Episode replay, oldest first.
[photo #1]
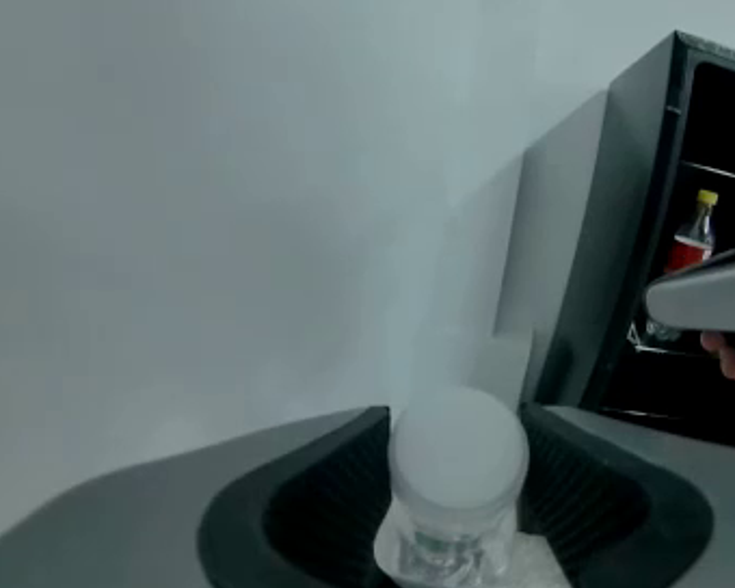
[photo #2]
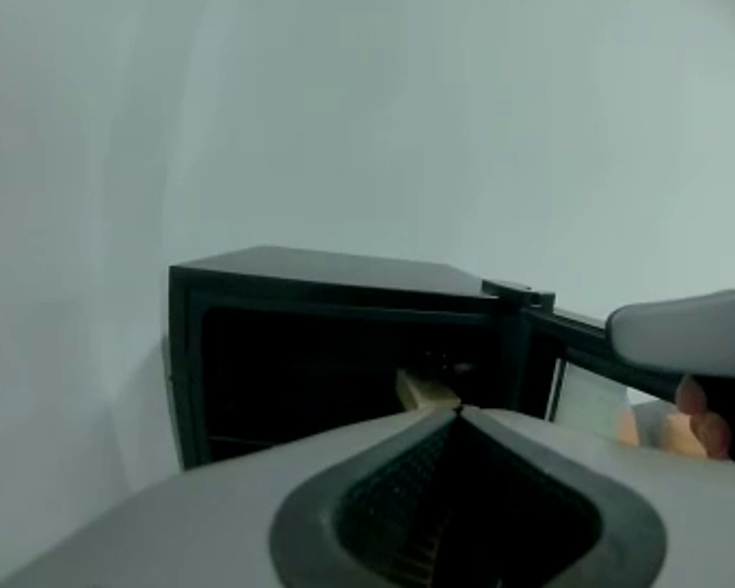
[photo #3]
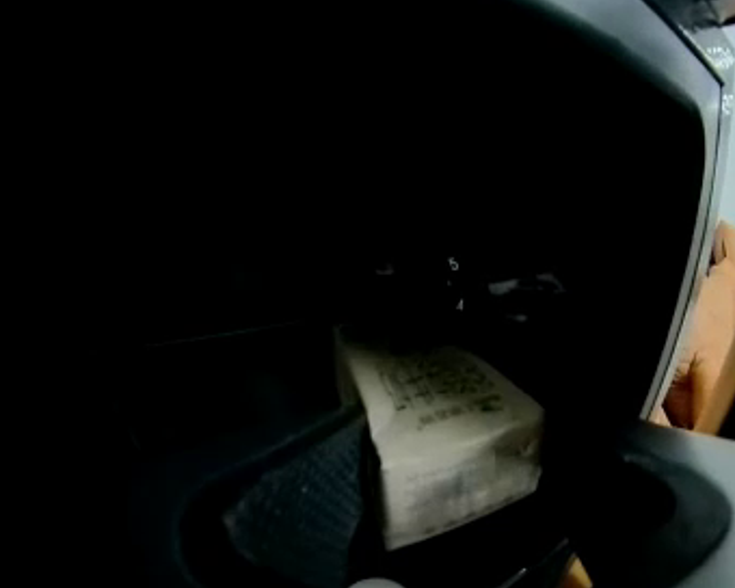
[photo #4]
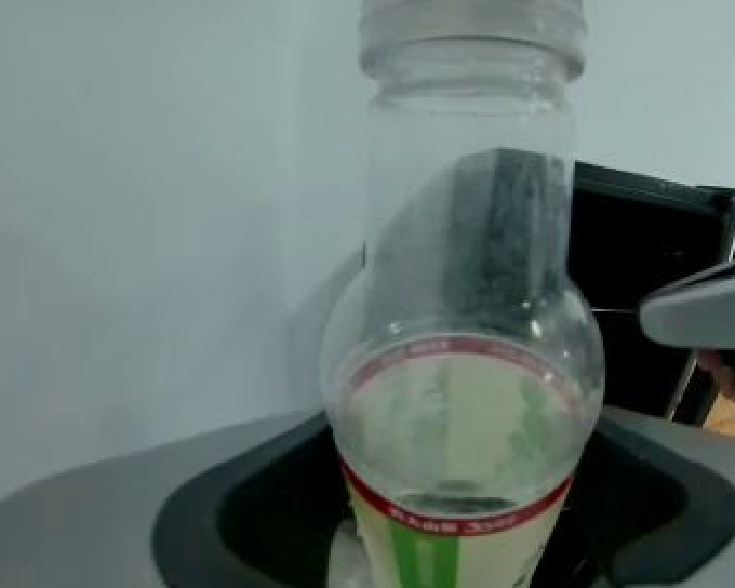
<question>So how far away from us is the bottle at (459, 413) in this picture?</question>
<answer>about 2.6 in</answer>
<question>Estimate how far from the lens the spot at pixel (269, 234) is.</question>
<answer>about 22.4 in</answer>
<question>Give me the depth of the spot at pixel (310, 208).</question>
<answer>about 24.7 in</answer>
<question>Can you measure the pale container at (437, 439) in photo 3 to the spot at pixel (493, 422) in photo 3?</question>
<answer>about 0.7 in</answer>
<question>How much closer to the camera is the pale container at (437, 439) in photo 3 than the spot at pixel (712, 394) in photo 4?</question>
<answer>8.7 in</answer>
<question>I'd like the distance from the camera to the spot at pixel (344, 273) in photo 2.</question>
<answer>about 15.7 in</answer>
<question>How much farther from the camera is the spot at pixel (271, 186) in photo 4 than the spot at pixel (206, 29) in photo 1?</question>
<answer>15.8 in</answer>
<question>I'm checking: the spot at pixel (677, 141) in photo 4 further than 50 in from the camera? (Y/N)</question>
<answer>N</answer>
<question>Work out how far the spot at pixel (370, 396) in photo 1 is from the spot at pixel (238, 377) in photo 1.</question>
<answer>about 11.3 in</answer>
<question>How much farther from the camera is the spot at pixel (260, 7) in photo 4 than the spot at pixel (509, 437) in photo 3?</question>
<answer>11.4 in</answer>
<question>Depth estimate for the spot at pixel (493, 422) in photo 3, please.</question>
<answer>about 3.3 in</answer>
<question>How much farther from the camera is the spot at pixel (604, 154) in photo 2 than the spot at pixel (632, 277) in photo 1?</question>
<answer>10.6 in</answer>
